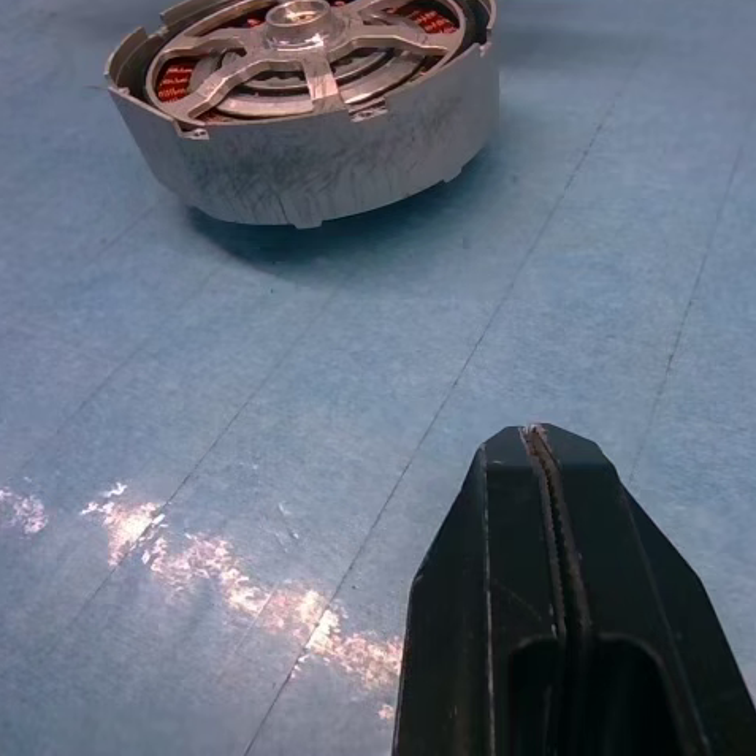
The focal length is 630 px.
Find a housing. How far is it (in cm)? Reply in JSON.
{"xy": [306, 146], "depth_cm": 13.3}
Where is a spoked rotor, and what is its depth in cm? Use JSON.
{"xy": [297, 34], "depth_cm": 15.3}
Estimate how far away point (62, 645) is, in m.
0.10
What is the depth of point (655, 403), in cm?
12.5
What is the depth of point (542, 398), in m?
0.13
